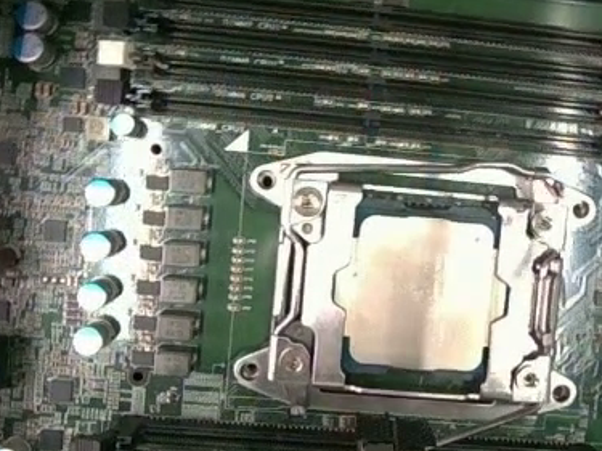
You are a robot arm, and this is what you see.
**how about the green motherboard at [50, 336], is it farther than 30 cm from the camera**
Nope

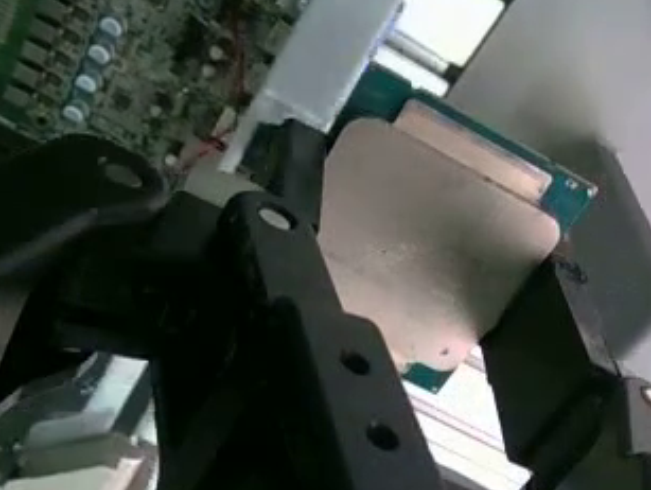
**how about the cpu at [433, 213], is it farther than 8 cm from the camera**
Yep

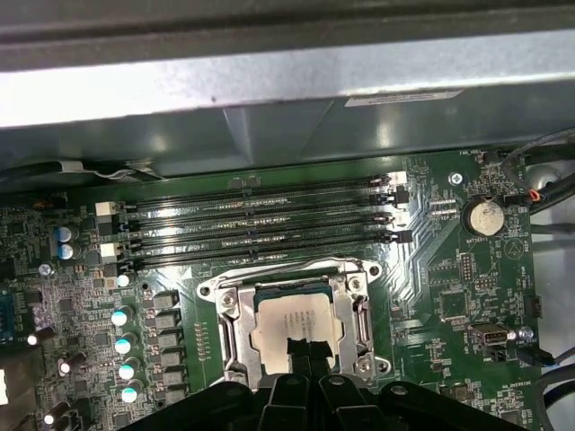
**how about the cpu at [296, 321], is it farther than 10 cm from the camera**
Yep

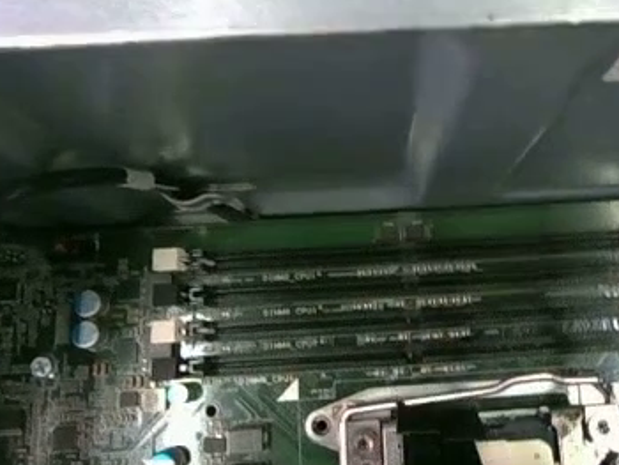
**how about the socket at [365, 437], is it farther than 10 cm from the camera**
Yep

